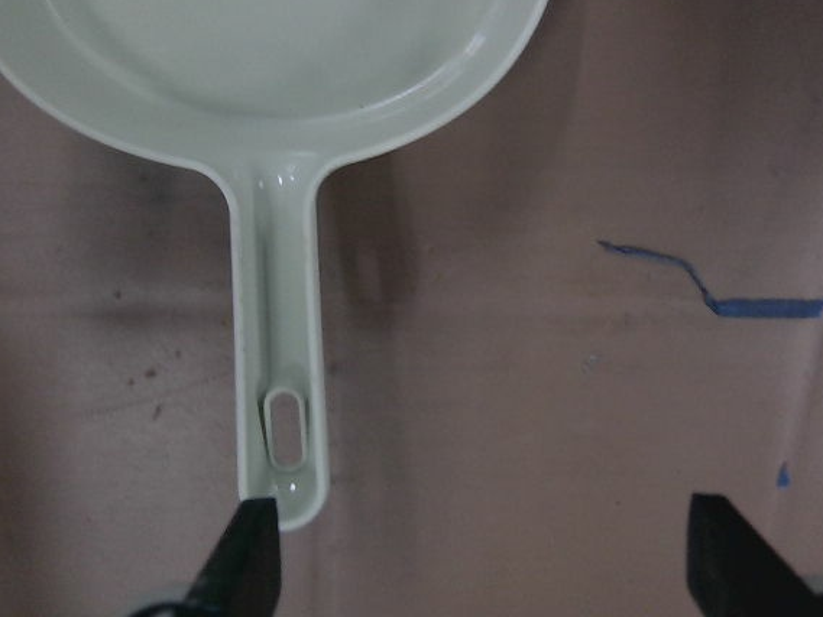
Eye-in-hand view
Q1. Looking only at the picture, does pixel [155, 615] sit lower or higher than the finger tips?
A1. Lower.

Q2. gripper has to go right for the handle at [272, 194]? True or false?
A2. false

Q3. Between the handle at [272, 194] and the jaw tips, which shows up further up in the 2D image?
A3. The handle at [272, 194].

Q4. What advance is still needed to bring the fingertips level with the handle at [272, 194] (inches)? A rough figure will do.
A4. About 3 inches.

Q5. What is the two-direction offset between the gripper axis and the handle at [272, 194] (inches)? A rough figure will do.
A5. 3 inches to the left, 3 inches up.

